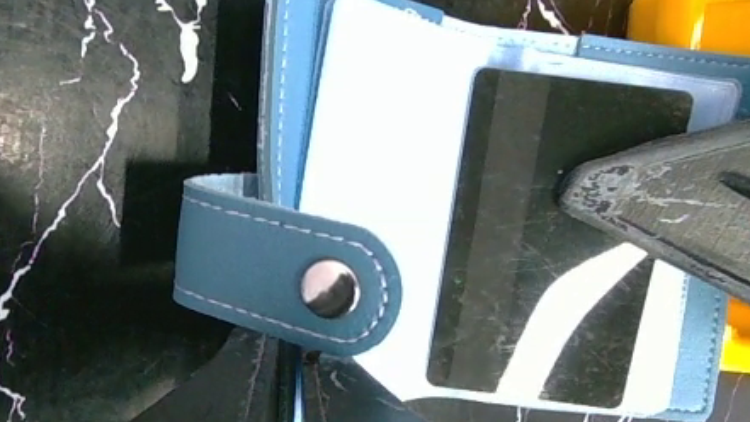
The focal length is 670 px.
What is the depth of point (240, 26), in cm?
13.8
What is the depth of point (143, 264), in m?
0.136
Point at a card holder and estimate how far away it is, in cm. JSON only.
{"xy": [245, 279], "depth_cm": 10.9}
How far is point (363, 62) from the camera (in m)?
0.137
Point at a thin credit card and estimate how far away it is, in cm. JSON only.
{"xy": [536, 126], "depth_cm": 16.4}
